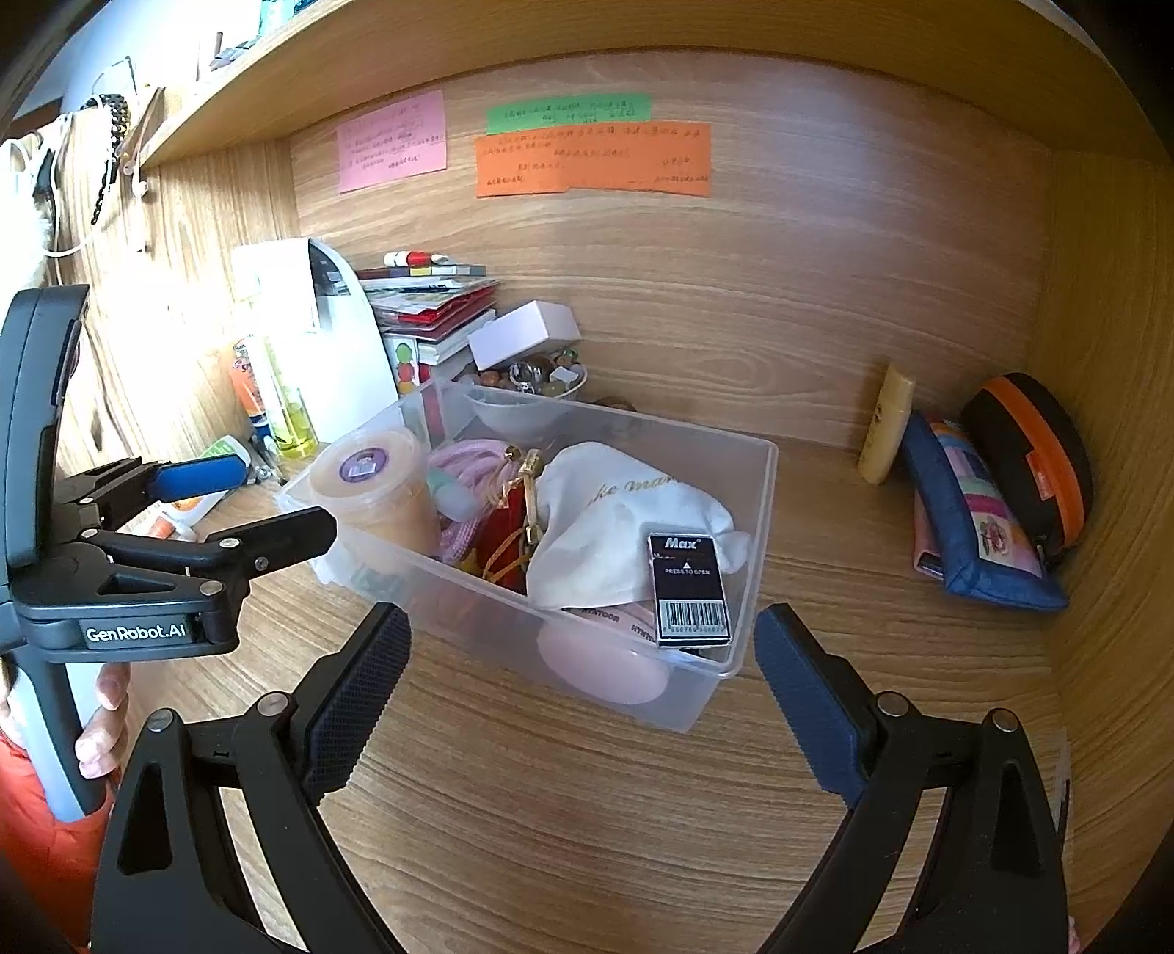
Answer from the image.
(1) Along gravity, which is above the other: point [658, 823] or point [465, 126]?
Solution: It's point [465, 126].
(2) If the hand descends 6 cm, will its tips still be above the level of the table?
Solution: yes
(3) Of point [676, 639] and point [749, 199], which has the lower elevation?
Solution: Point [676, 639] is lower.
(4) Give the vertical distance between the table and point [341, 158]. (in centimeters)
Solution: It's 29.0 cm up.
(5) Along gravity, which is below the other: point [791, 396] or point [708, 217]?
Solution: It's point [791, 396].
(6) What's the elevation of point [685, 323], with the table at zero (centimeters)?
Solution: Its height is 9.5 cm.
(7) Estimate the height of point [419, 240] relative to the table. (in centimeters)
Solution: Its height is 17.4 cm.
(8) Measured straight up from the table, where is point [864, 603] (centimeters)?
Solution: It's 0.0 cm up.
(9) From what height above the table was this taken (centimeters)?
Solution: It's 21.1 cm up.
